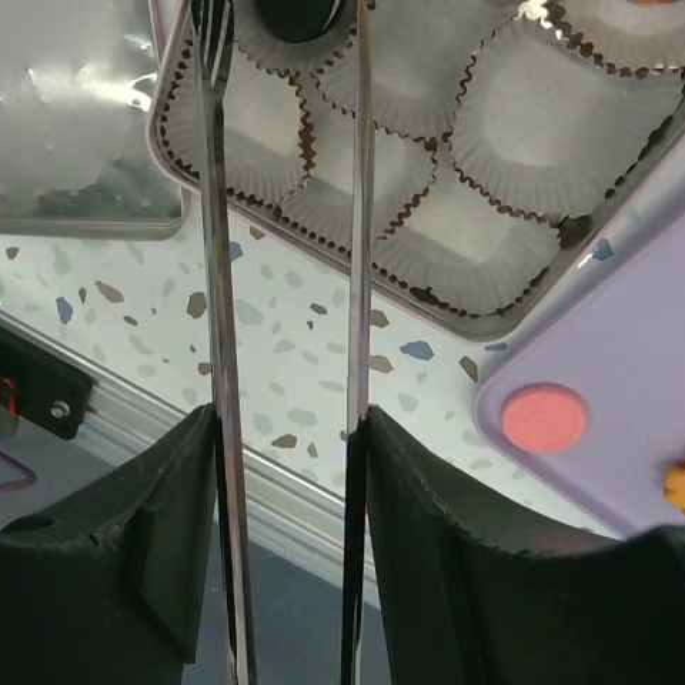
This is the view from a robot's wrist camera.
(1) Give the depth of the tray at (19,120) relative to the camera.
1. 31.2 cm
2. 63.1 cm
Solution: 1.
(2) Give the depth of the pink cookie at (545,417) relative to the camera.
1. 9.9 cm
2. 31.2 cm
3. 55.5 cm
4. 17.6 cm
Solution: 2.
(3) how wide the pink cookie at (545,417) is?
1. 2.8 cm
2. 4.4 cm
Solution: 2.
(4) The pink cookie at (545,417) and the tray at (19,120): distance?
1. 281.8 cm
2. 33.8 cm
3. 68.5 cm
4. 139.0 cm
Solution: 2.
